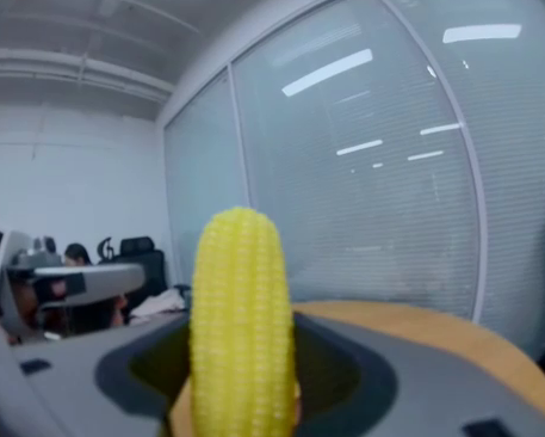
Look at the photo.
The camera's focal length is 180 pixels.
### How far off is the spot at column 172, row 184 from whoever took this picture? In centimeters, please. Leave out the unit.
164.5

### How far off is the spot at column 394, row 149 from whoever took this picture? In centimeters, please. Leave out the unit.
67.1

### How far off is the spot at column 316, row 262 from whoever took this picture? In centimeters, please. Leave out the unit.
87.4

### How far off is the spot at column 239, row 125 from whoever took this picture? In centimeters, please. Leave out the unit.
110.0

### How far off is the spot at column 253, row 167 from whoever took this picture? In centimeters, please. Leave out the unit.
106.4

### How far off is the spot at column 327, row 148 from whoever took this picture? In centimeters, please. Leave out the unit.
82.6

